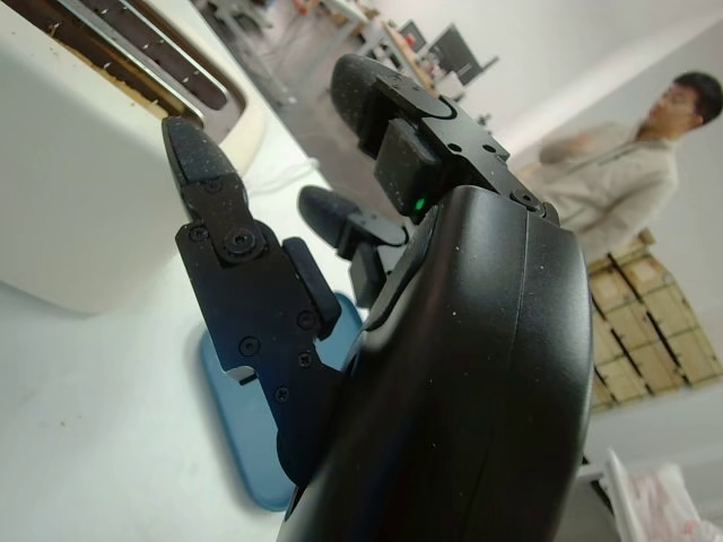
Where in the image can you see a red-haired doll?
This image doesn't seem to have a red-haired doll in it.
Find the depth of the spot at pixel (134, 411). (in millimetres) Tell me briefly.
224 mm or so.
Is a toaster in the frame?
Yes
